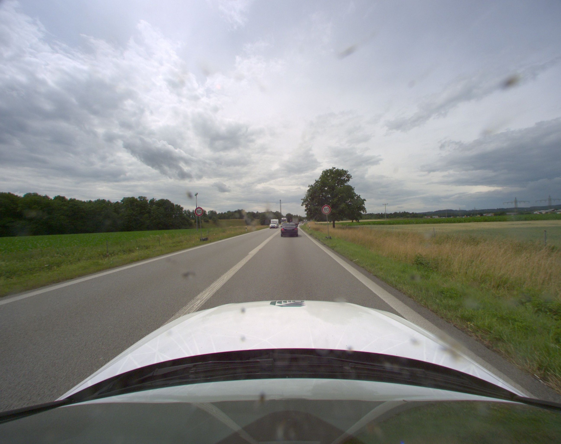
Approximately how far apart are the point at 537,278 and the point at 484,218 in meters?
59.1

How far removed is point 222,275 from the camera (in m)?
6.10

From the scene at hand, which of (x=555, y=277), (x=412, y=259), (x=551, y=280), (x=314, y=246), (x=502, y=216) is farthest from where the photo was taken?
(x=502, y=216)

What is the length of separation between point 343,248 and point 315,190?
96.0ft

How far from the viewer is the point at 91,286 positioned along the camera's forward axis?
5286 millimetres

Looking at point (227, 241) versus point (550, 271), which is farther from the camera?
point (227, 241)

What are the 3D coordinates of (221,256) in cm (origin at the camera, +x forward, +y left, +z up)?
(960, 288, -162)

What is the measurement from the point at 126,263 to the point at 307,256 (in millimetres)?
7271

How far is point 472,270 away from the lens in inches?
227

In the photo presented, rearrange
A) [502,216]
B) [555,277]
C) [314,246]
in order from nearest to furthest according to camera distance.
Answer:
1. [555,277]
2. [314,246]
3. [502,216]

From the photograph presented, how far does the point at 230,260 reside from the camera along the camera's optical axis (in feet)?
28.3

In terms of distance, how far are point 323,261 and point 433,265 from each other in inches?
144

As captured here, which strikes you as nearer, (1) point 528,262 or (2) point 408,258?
(1) point 528,262

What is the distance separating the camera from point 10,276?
8.65m

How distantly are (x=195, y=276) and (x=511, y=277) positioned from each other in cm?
826

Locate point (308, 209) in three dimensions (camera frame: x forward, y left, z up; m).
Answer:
(40.32, -4.69, 2.17)

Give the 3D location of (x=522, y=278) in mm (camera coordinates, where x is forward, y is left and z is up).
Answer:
(5000, -5668, -1358)

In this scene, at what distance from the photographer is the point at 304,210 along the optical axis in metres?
44.2

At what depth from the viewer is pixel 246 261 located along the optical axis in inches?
330

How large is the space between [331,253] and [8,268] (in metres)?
13.9

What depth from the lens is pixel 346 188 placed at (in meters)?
36.2

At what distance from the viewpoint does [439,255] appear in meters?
7.00
